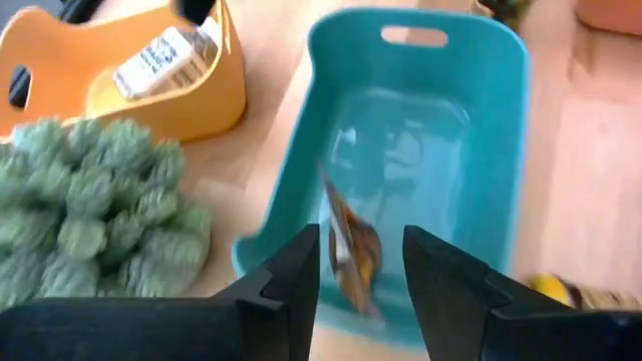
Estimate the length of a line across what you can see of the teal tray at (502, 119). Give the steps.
Actual size ≈ 15.1 cm
Edge pixels: (294, 131), (517, 210)
Size in the image = √((517 − 294)² + (210 − 131)²) = 237 px
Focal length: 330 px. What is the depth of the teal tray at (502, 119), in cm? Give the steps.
Distance from the camera = focal length × actual size ÷ size in the image = 330 × 15.1 ÷ 237 = 21.0 cm
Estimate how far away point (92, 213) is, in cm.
16.3
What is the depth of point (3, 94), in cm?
27.5
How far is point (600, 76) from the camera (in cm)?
26.8
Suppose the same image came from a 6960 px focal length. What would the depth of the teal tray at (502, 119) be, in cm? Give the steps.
Distance from the camera = focal length × actual size ÷ size in the image = 6960 × 15.1 ÷ 237 = 443.4 cm
